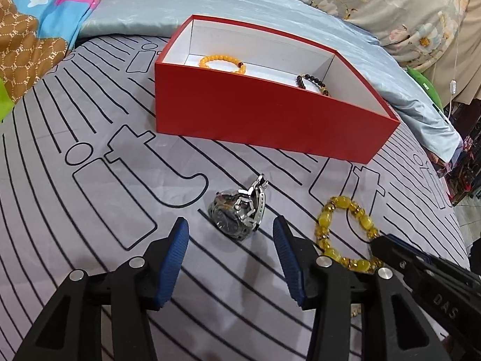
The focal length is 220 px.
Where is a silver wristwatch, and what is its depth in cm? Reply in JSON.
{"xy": [237, 213], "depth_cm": 12.7}
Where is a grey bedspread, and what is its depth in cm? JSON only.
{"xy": [72, 217], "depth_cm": 11.4}
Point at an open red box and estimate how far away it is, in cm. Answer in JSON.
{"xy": [264, 115], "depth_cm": 16.2}
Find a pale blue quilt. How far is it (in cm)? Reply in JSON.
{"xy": [229, 4], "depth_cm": 48.8}
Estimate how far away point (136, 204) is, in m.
0.133
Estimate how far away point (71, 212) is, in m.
0.115
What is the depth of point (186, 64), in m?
0.265
